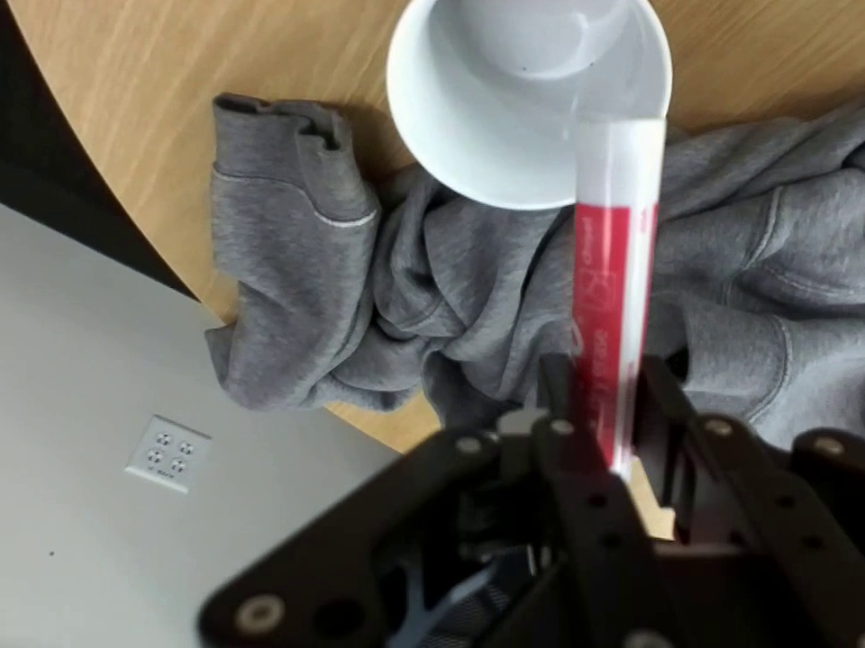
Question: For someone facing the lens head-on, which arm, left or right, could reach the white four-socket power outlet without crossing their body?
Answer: Right.

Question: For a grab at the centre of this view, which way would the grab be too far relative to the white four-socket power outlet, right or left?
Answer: Right.

